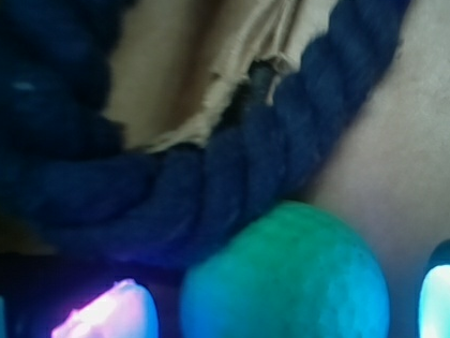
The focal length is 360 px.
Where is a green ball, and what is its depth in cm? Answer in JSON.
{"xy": [284, 310], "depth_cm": 5.7}
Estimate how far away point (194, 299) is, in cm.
6.2
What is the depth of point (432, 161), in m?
0.081
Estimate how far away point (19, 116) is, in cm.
4.0
